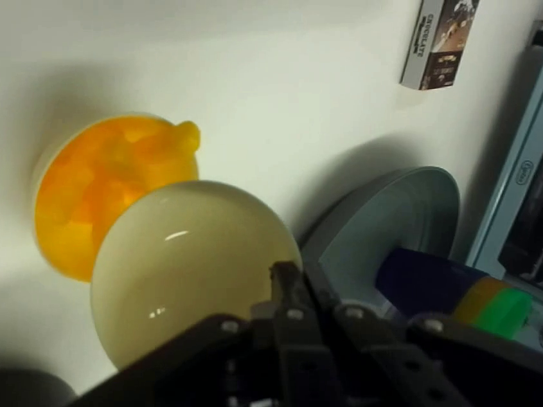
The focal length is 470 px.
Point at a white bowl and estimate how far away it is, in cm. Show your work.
Location: (193, 277)
Edge pixels: (90, 299), (282, 221)
Size in the image = √((282 - 90)² + (299 - 221)²) = 207 px
Physical size ≈ 7.8 cm
Depth = focal length × physical size / size in the image = 470 × 7.8 / 207 = 17.7 cm
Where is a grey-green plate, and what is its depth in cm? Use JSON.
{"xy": [405, 206], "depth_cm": 44.7}
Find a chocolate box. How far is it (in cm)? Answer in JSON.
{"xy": [439, 45], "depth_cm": 34.4}
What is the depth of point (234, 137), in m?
0.290
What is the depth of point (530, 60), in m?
0.494
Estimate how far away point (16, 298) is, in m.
0.248
